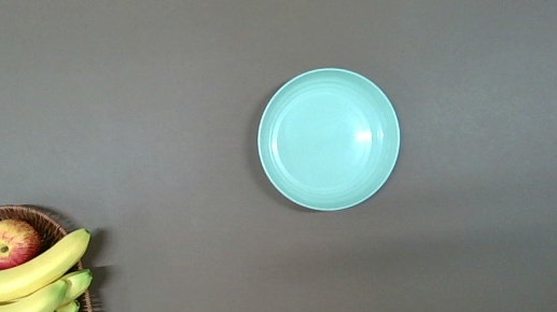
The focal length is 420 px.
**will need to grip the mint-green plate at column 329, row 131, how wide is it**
Just about 19.8 centimetres.

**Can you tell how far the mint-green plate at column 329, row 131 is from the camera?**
About 60.4 centimetres from the camera.

